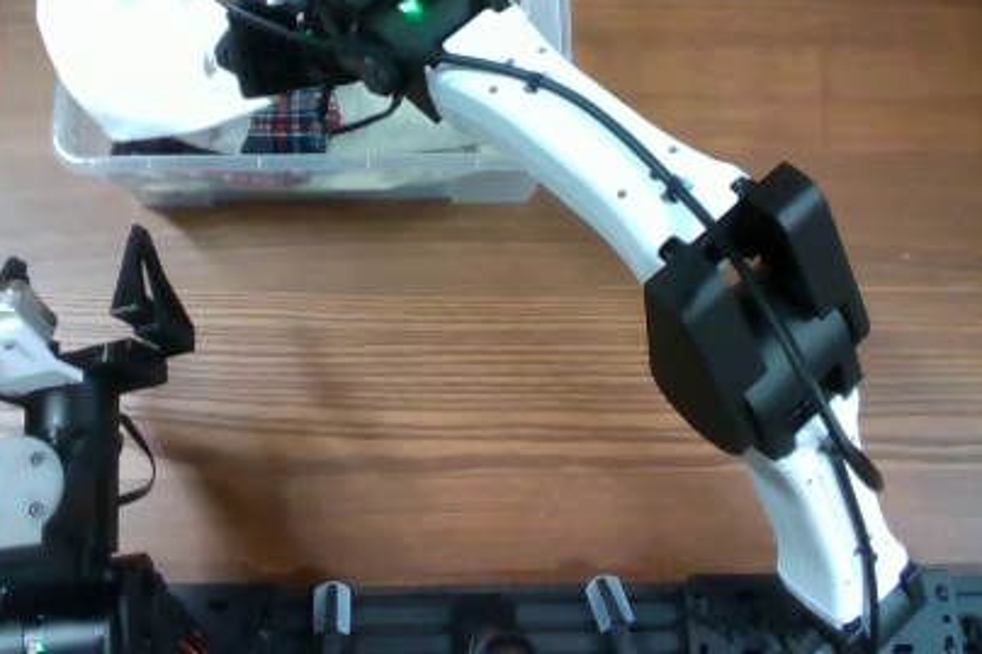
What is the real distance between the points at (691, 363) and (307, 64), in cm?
34.2
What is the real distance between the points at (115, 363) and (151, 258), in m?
0.08
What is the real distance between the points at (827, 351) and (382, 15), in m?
0.29
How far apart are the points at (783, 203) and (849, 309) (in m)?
0.07
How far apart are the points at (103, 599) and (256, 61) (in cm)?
34.2
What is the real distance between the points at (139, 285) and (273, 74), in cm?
16.4
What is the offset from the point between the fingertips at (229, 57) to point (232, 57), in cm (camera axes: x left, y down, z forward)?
-0.5, 0.2, -1.5
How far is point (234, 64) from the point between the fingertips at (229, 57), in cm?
2.1
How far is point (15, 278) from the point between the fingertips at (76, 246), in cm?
5.0
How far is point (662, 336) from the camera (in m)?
0.51
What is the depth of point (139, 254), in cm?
72.2
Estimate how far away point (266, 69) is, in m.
0.73
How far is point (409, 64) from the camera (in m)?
0.59
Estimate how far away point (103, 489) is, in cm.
67.1
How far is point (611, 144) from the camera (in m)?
0.53
